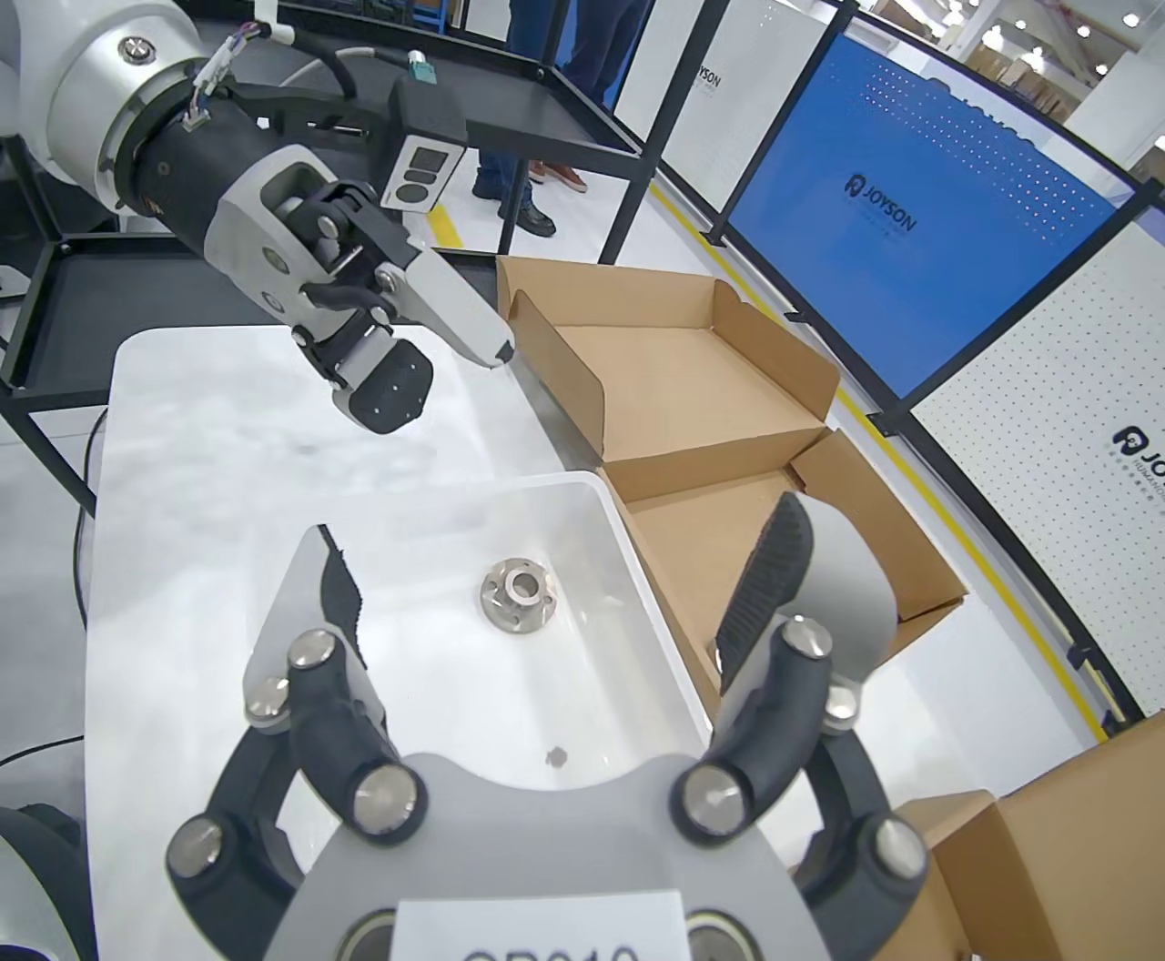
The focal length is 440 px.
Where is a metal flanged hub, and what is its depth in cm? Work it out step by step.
Location: (517, 595)
Opposite edges: (505, 560), (527, 633)
Size in the image = sqrt((527 - 505)^2 + (633 - 560)^2) = 76 px
Actual size ≈ 5.5 cm
Depth = focal length * actual size / size in the image = 440 * 5.5 / 76 = 31.8 cm
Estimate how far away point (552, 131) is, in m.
0.560
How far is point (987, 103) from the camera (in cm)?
133.3
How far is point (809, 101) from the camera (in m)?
1.858
